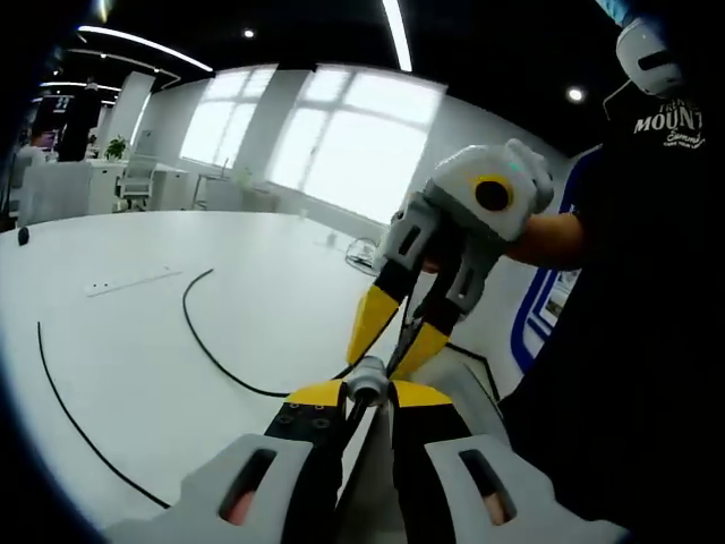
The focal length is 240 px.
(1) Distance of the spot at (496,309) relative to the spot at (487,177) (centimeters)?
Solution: 252 cm
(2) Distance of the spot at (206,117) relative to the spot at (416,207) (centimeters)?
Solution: 462 cm
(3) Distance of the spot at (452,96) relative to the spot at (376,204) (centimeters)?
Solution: 152 cm
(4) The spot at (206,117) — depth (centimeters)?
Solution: 275 cm
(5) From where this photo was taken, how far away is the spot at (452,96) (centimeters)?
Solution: 193 cm
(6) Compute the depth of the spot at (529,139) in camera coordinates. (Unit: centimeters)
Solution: 180 cm
